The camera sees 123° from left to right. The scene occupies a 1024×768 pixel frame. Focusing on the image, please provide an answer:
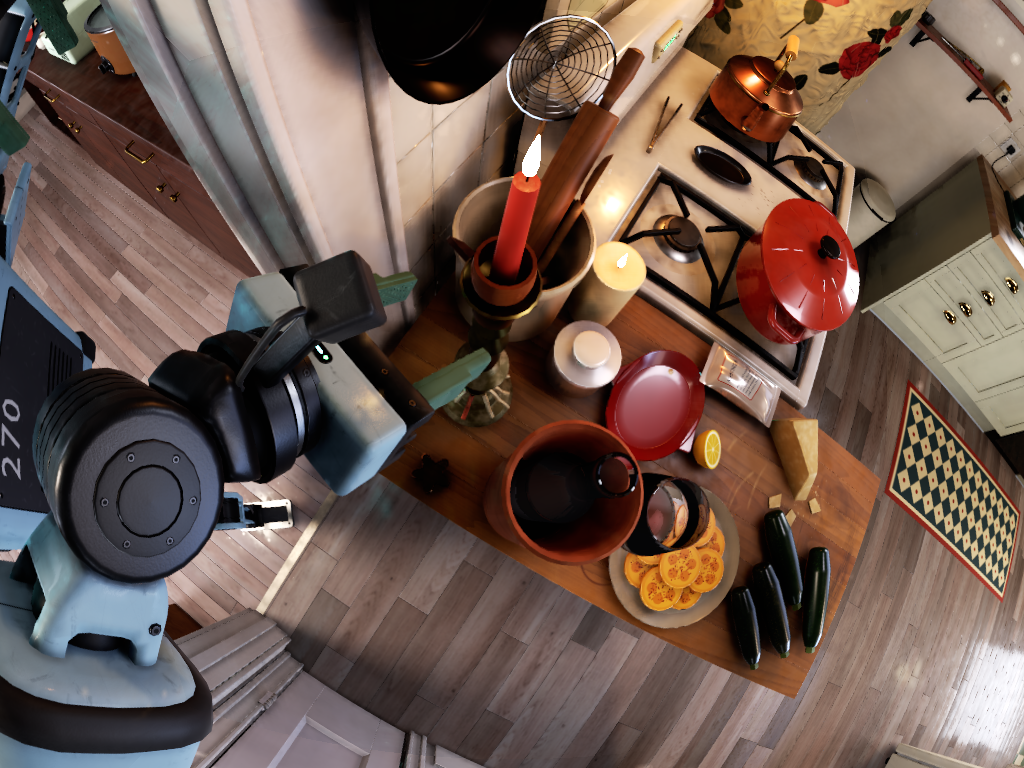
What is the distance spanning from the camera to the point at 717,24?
94.0 cm

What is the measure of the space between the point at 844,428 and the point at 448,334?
192.6cm

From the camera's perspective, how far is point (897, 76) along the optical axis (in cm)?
130.7

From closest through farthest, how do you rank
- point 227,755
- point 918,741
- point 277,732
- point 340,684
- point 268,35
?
point 268,35 → point 227,755 → point 277,732 → point 340,684 → point 918,741

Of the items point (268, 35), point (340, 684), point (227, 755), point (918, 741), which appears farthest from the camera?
point (918, 741)

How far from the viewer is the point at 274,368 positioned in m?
0.164

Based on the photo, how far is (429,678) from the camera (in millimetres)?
1321

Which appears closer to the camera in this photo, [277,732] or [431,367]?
[431,367]

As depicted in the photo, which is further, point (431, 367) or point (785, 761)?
point (785, 761)

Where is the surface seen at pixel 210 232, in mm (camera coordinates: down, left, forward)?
(-472, 939, 1233)

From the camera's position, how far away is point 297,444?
184 mm

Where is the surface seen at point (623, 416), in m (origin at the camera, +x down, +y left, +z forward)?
(0.047, -0.161, 0.678)

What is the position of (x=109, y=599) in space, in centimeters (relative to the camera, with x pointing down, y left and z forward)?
(7.5, 13.9, 11.2)

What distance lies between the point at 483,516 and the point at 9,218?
0.746m

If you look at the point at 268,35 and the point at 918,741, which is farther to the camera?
the point at 918,741

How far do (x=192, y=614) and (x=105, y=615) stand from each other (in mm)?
1648

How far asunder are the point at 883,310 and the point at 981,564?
1712mm

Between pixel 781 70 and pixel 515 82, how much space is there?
577 millimetres

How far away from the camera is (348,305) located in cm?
14.1

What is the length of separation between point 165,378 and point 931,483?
2.876 m

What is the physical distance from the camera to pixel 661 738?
52.76 inches

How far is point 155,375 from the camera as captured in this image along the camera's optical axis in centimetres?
16.6

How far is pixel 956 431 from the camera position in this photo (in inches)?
74.43
